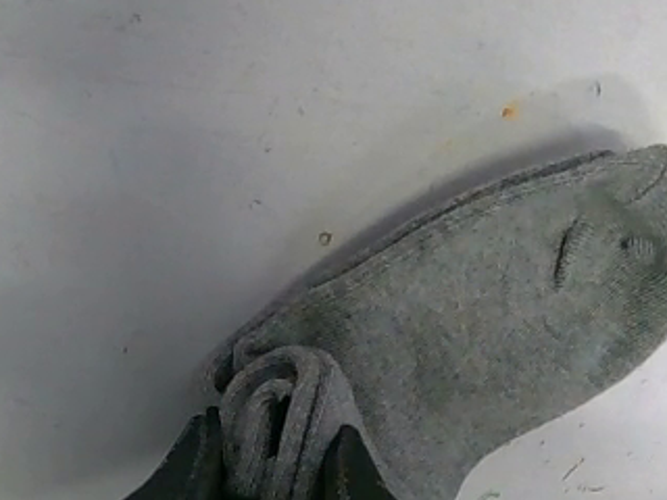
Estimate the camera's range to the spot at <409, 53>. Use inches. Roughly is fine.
6in.
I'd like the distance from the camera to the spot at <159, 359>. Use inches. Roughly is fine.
6in.
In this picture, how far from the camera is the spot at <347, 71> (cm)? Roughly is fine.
14cm.
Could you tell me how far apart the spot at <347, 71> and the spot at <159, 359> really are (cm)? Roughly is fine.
6cm.
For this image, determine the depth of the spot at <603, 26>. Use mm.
162mm.
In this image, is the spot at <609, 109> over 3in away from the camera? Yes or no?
Yes.
